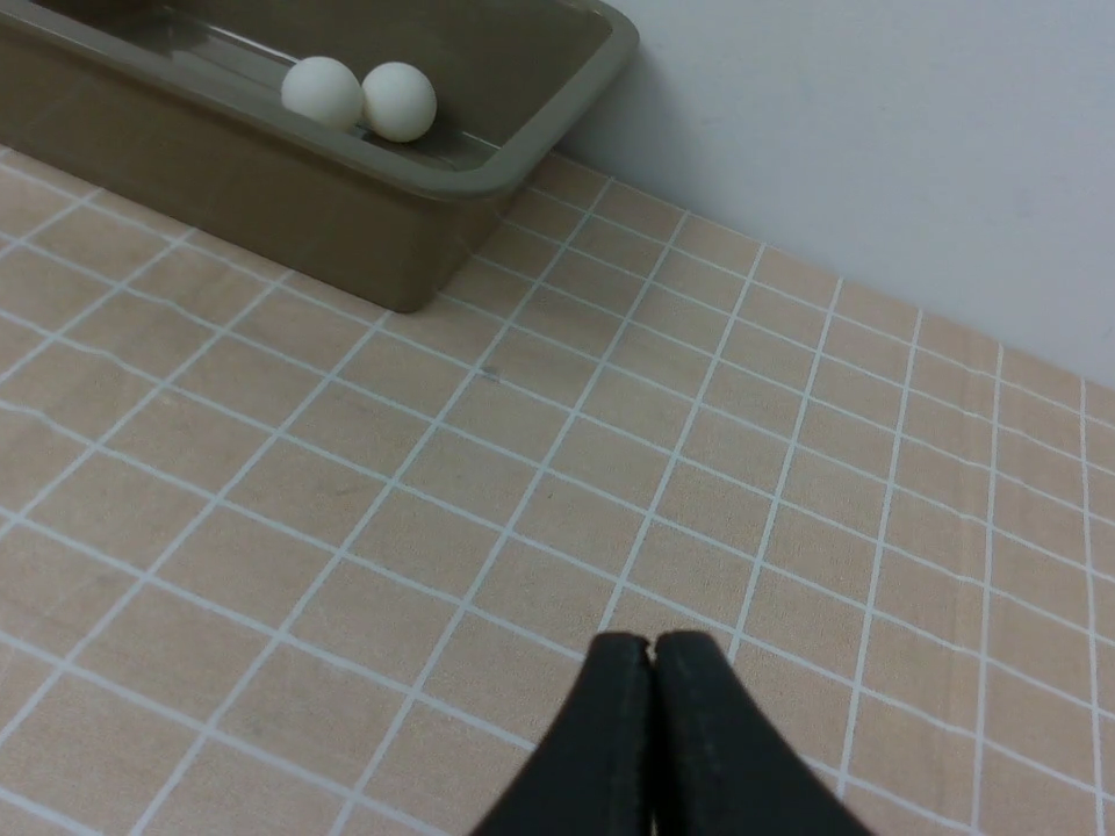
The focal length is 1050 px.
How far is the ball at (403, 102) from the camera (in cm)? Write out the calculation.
Real span: about 3.7 cm
Edge pixels: (365, 102), (436, 102)
Span in pixels = 436 - 365 = 71 px
Distance = focal length * real span / span in pixels = 1050 * 3.7 / 71 = 54.7 cm
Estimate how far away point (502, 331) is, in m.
0.493
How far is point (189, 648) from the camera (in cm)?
33.7
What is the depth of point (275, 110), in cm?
40.5
